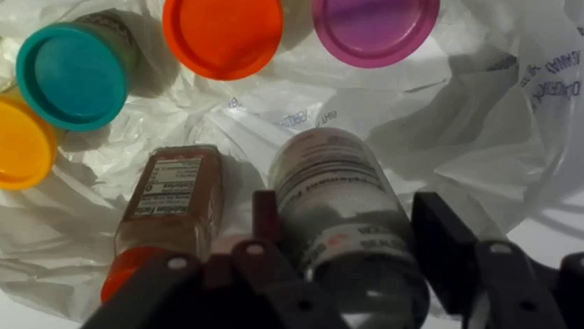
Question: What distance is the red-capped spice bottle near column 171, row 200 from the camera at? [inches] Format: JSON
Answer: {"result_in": 10.1}

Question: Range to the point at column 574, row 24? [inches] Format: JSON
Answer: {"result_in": 9.1}

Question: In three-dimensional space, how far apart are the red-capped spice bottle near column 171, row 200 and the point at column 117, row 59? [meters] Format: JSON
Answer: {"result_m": 0.075}

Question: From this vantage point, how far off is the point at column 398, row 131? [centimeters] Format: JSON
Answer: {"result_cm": 28.7}

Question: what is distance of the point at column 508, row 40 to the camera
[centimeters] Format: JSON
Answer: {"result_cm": 23.3}

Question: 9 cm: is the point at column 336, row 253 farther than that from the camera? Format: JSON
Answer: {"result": true}

